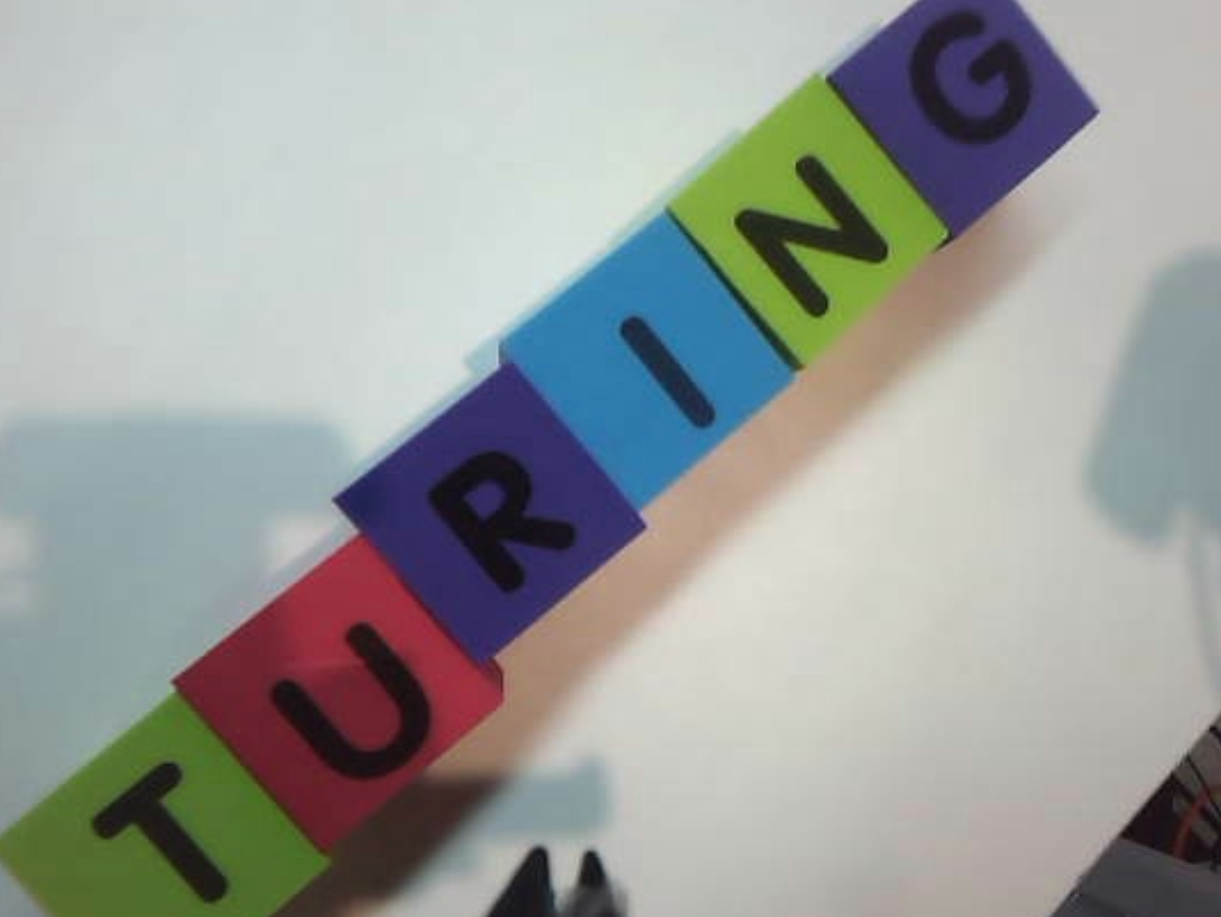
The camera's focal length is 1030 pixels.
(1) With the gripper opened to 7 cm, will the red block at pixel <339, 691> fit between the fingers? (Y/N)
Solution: Y
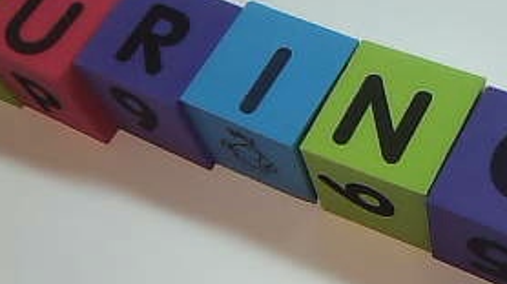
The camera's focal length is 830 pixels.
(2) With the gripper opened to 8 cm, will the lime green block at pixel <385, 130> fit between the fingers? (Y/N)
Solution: Y
